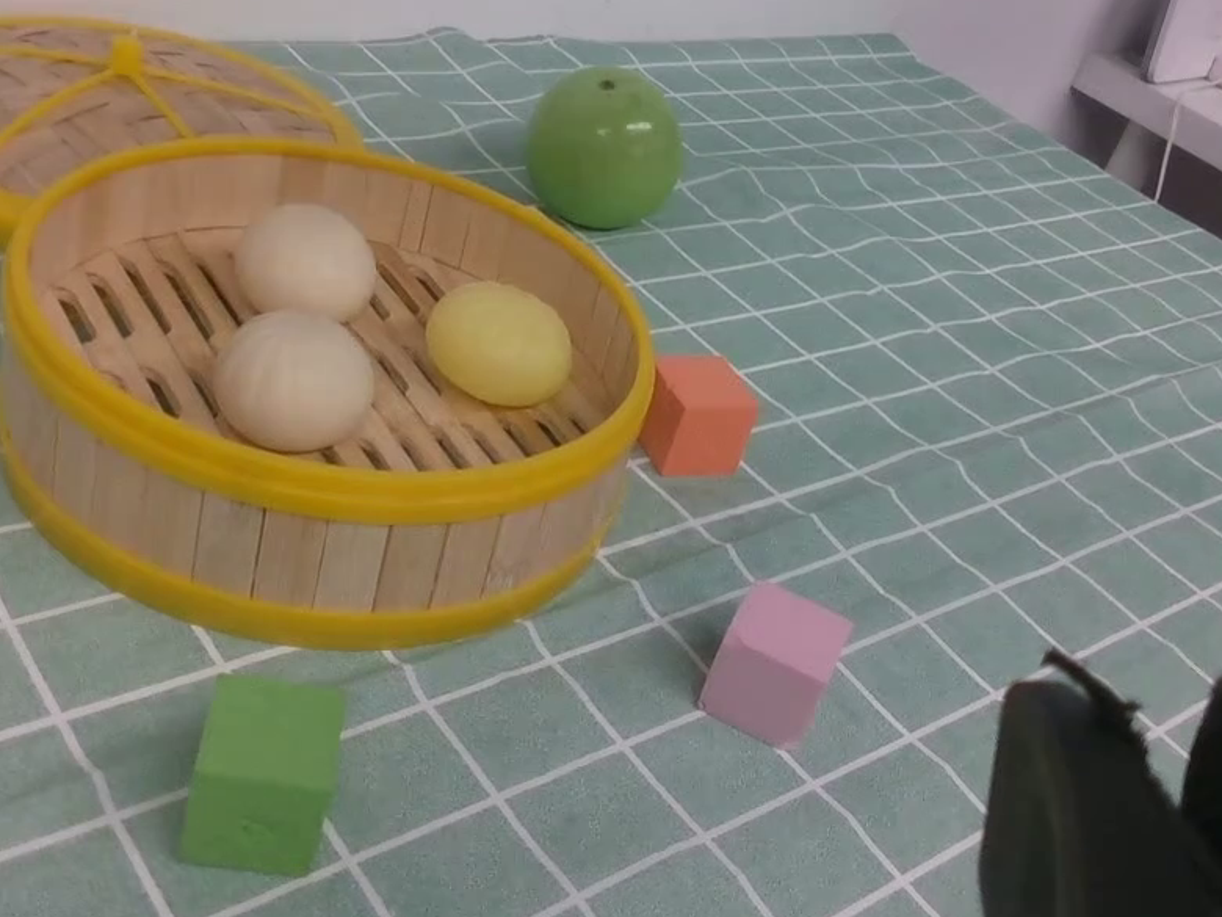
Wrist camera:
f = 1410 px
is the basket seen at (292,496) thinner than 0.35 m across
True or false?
true

